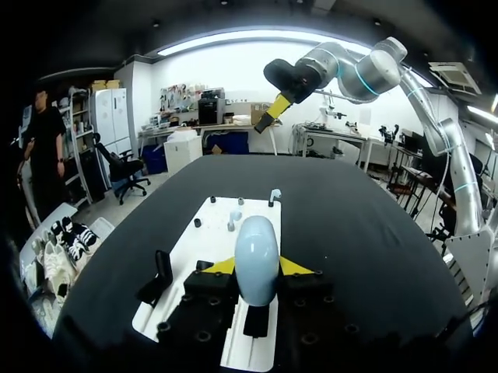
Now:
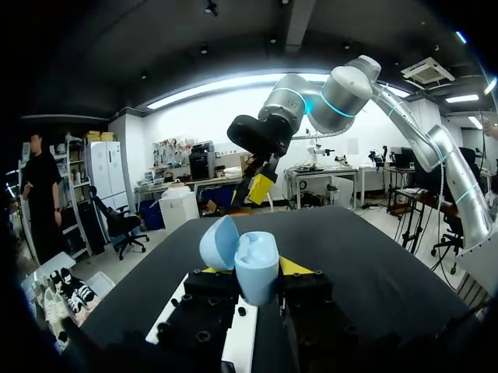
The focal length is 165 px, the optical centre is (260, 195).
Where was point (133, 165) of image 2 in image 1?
[138, 110]
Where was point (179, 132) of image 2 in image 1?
[189, 77]
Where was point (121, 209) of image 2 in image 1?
[124, 153]
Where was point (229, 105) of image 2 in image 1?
[246, 54]
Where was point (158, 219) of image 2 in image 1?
[161, 163]
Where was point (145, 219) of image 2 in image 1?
[147, 163]
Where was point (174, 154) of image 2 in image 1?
[182, 99]
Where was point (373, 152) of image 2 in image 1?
[384, 127]
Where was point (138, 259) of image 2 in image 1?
[137, 203]
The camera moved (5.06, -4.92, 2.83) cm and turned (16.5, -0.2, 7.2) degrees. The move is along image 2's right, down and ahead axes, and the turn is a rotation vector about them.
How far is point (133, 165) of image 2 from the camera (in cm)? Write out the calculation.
In image 1: (138, 110)
Lens distortion: too large to triangulate
Estimated depth ≈ 274.7 cm
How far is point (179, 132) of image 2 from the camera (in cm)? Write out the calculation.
In image 1: (189, 77)
Lens distortion: too large to triangulate
Estimated depth ≈ 300.6 cm
